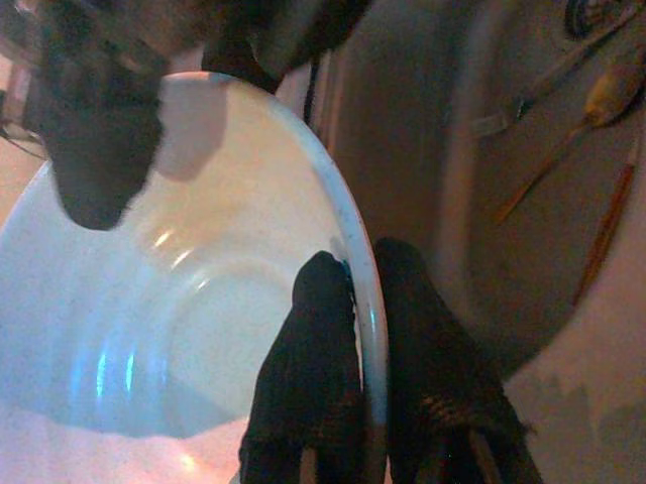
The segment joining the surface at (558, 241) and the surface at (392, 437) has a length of 358 millimeters.
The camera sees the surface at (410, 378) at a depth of 62 millimeters.
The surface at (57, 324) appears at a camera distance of 164 millimeters.
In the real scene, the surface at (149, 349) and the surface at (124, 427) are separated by 30 millimeters, point to point.
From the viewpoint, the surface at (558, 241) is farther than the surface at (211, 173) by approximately 225 millimeters.
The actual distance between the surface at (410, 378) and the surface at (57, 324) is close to 158 millimeters.
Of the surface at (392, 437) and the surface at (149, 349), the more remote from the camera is the surface at (149, 349).
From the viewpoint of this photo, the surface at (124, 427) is 157 millimeters away.
